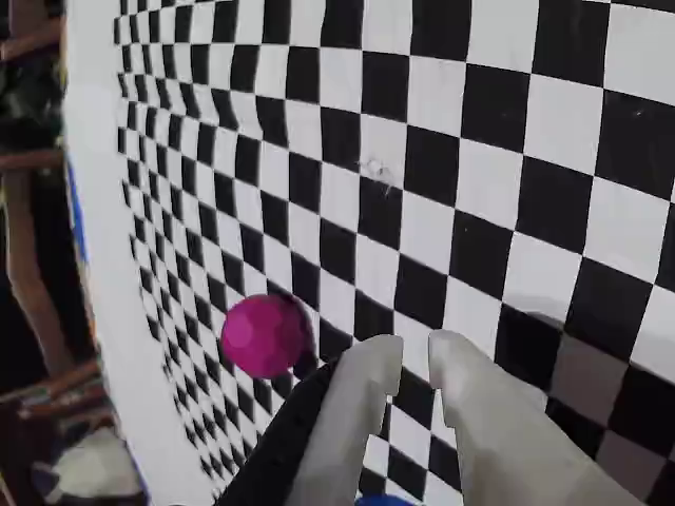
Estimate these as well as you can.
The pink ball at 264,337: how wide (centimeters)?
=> It's about 3.2 cm across.
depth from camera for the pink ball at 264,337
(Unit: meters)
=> Maybe 0.211 m.
